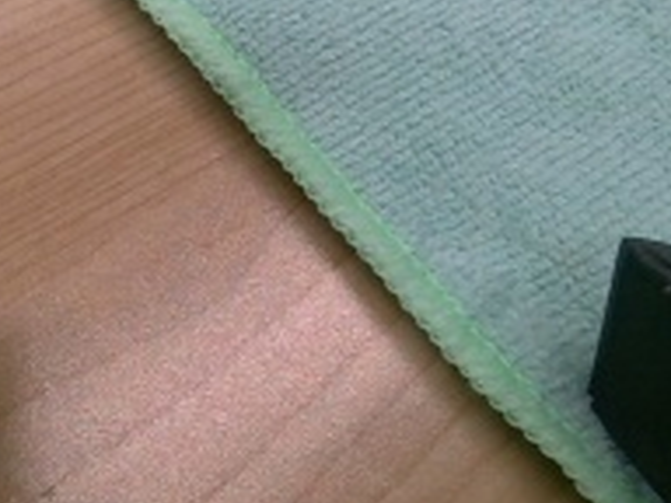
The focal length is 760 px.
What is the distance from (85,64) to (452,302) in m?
0.071

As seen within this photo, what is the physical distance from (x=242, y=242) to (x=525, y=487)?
0.166ft

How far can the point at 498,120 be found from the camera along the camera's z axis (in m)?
0.113

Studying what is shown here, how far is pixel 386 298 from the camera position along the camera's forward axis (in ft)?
0.352

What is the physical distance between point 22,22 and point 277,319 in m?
0.068

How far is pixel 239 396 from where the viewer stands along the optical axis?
10.0 centimetres

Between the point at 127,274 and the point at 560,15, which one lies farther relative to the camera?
the point at 560,15

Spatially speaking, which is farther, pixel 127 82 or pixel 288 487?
pixel 127 82

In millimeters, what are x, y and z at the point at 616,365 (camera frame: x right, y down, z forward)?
(32, 13, 91)

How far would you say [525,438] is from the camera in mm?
102

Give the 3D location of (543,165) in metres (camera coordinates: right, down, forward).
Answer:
(0.028, -0.012, 0.111)

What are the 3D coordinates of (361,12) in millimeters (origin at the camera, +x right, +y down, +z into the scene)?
(4, -37, 121)

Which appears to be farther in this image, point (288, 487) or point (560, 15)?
point (560, 15)

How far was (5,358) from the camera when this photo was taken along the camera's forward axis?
0.321ft

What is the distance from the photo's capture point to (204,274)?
0.353 ft

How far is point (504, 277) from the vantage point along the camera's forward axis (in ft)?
0.333

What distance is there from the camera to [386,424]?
0.331 feet

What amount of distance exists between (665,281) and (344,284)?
0.042 m

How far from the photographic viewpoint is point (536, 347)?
97mm
